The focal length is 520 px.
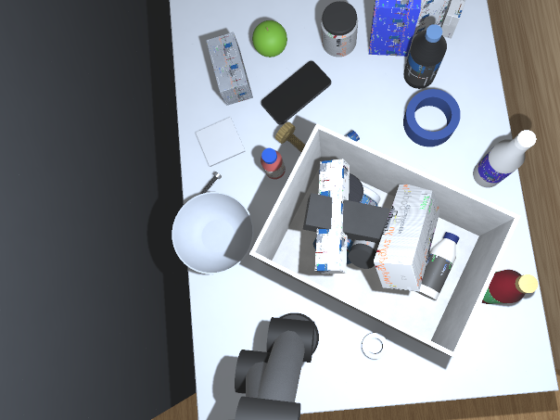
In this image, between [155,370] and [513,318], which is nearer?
[513,318]

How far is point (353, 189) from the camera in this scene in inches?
38.81

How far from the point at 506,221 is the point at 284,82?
1.854 feet

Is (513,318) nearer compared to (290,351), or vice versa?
(290,351)

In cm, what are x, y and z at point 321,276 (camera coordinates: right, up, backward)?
(8.7, -14.1, -108.5)

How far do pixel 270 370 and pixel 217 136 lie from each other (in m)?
0.563

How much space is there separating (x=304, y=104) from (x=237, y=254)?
0.365 meters

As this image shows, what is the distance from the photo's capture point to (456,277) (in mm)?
1056

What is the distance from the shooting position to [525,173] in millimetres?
1402

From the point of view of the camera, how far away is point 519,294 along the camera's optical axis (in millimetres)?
869

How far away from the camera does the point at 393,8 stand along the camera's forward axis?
0.988m

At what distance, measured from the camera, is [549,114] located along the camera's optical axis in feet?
4.006

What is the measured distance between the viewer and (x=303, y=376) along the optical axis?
105.3 centimetres

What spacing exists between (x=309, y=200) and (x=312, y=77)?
365 millimetres

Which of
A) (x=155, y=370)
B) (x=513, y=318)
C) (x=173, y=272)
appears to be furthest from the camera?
(x=173, y=272)

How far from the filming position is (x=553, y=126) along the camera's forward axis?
120.8 cm

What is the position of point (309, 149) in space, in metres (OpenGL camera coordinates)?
(0.052, 0.108, -0.928)

